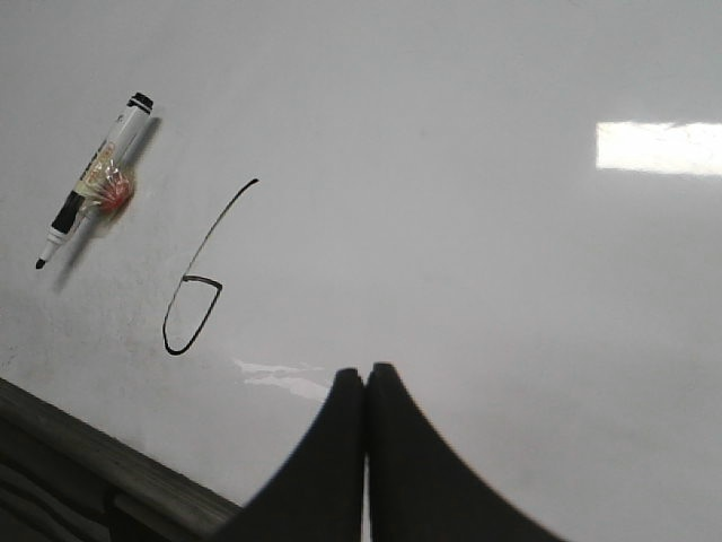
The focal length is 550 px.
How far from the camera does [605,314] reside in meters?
0.221

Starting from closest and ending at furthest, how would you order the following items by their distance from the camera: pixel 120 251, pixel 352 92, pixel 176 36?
pixel 352 92, pixel 120 251, pixel 176 36

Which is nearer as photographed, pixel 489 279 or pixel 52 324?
pixel 489 279

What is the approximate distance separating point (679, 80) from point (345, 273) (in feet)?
0.568

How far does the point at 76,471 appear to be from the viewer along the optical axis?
0.342m

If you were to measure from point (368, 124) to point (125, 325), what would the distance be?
0.657ft

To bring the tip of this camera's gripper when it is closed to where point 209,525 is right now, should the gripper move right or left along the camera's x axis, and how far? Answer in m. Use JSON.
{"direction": "left", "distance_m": 0.077}

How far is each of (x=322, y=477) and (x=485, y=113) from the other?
0.235 meters

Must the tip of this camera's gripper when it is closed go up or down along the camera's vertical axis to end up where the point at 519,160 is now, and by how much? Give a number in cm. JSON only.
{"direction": "up", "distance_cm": 7.8}

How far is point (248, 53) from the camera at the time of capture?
38.3 centimetres

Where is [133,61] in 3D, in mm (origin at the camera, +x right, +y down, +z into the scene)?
(-188, -160, 453)

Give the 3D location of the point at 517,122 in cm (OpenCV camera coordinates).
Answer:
(7.3, -6.6, 26.6)

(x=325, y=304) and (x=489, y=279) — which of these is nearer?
(x=489, y=279)

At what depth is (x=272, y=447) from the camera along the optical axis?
0.277m

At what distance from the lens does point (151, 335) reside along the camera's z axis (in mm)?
342

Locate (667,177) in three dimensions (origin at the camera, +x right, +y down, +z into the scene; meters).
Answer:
(0.122, -0.033, 0.225)

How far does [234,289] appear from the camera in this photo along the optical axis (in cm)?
32.1

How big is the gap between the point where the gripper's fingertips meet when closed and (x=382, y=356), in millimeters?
146

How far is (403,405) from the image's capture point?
94 mm

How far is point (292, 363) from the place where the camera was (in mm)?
286

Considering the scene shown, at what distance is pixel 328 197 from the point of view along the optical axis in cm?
30.9

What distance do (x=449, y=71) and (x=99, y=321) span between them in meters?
0.273

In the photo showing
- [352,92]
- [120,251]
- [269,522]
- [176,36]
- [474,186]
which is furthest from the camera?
[176,36]

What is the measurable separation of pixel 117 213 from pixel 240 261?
13.0 centimetres

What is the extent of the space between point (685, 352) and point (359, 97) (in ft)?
0.691

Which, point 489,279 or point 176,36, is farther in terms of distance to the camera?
point 176,36

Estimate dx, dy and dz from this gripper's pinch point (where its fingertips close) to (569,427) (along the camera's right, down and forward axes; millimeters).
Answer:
(78, 33, 99)
